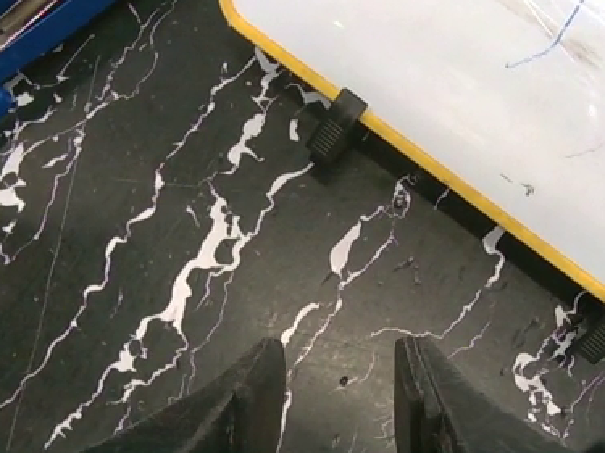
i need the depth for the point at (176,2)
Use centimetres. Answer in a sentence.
Along the camera's viewing axis, the point at (176,2) is 33.8 centimetres out.
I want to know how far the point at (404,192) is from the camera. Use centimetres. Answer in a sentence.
In this image, the depth of the point at (404,192) is roughly 30.4 centimetres.
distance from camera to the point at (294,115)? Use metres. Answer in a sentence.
The z-distance from the camera to the point at (294,115) is 0.318 metres.
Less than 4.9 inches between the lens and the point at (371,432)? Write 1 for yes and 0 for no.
0
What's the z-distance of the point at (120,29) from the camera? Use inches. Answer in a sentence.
From the viewpoint of this photo, the point at (120,29) is 13.1 inches away.
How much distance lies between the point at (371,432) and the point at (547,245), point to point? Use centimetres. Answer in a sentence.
The actual distance between the point at (371,432) and the point at (547,245) is close to 11.2 centimetres.
